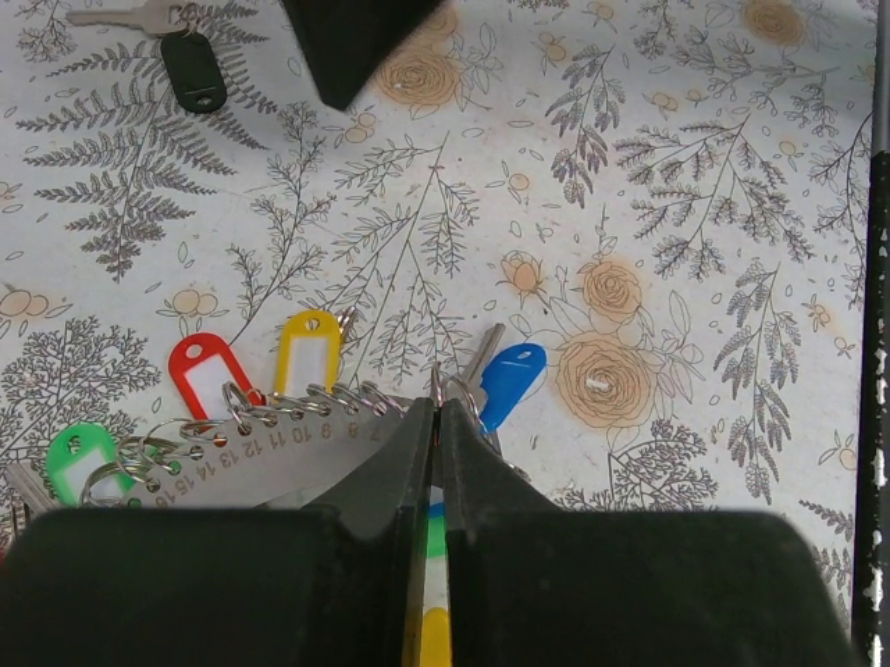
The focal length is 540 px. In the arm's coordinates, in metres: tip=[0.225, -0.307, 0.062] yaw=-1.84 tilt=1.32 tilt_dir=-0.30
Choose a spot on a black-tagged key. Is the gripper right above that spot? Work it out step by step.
Black-tagged key: at (187, 52)
Where the gripper would land: (419, 450)
Offset right in the image ≈ -0.113 m
Offset up in the image ≈ 0.177 m
Image right, in the arm's axes = (cos(yaw), sin(yaw)) = (cos(-1.84), sin(-1.84)) = (-0.266, -0.964)
Image up, in the arm's axes = (-sin(yaw), cos(yaw)) = (0.964, -0.266)
Move = offset right × image right + offset up × image up = -0.113 × (-0.266, -0.964) + 0.177 × (0.964, -0.266) = (0.201, 0.062) m
New position = tip + move = (0.225, -0.307) + (0.201, 0.062) = (0.426, -0.245) m
Length of the move = √(0.201² + 0.062²) = 0.210 m
Lined up (within 0.02 m)? 0.210 ≥ 0.02, so no
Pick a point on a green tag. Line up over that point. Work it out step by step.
Green tag: at (81, 448)
Where the gripper would land: (419, 450)
Offset right in the image ≈ -0.113 m
Offset up in the image ≈ -0.003 m
Image right, in the arm's axes = (cos(yaw), sin(yaw)) = (cos(-1.84), sin(-1.84)) = (-0.266, -0.964)
Image up, in the arm's axes = (-sin(yaw), cos(yaw)) = (0.964, -0.266)
Move = offset right × image right + offset up × image up = -0.113 × (-0.266, -0.964) + (-0.003) × (0.964, -0.266) = (0.027, 0.110) m
New position = tip + move = (0.225, -0.307) + (0.027, 0.110) = (0.252, -0.197) m
Length of the move = √(0.027² + 0.110²) = 0.113 m
Lined up to begin with (within 0.02 m)? 0.113 ≥ 0.02, so no
